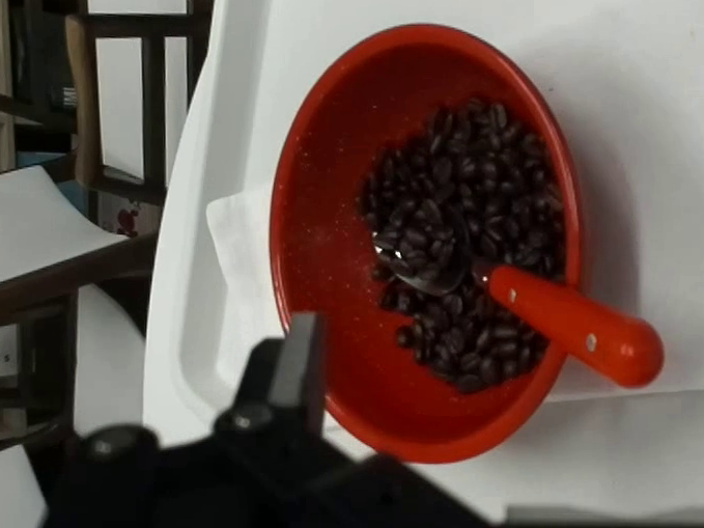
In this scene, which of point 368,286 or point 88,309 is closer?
point 368,286

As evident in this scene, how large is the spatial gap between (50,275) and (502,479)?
910mm

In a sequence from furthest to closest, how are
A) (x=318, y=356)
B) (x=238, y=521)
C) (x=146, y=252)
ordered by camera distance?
(x=146, y=252) > (x=318, y=356) > (x=238, y=521)

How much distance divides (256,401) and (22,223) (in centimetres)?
122.1

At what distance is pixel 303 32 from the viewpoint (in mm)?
417

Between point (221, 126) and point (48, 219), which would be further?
point (48, 219)

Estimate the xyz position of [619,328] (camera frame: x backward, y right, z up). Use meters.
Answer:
(-0.178, 0.064, -0.015)

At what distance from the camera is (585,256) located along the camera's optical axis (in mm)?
226

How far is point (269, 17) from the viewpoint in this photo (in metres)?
0.440

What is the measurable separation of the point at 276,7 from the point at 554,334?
0.984ft

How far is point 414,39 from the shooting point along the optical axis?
0.274 m

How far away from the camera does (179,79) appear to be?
3.554 feet

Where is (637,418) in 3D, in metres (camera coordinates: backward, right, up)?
(-0.266, 0.101, -0.055)

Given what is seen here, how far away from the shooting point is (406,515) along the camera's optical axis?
0.290 ft

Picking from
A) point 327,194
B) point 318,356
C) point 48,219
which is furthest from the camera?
point 48,219

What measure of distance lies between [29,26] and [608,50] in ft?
4.466

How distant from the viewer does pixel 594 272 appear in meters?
0.276

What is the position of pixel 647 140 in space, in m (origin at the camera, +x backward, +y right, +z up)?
(-0.258, 0.102, 0.043)

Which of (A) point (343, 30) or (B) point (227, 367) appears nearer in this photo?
(A) point (343, 30)

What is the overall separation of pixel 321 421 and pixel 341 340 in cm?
20.9

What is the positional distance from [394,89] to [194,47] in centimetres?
81.8

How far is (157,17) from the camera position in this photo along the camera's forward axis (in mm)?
1004

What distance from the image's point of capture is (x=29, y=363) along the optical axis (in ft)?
4.817
